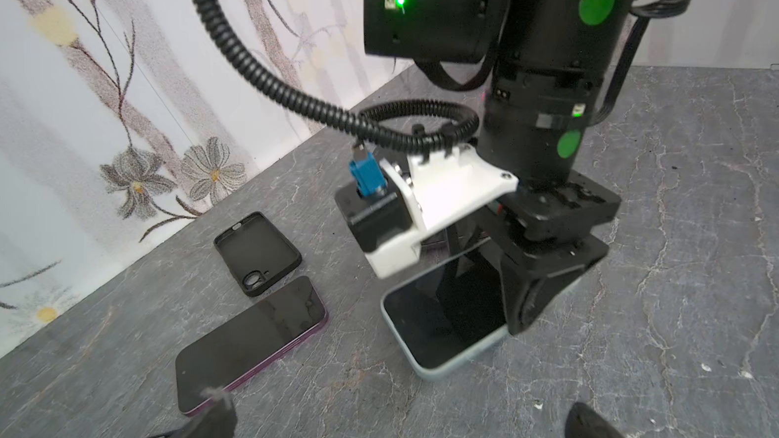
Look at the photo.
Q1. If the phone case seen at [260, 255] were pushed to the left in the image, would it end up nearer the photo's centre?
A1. no

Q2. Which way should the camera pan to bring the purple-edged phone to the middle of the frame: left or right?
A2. left

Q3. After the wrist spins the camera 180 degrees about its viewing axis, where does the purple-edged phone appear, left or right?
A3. right

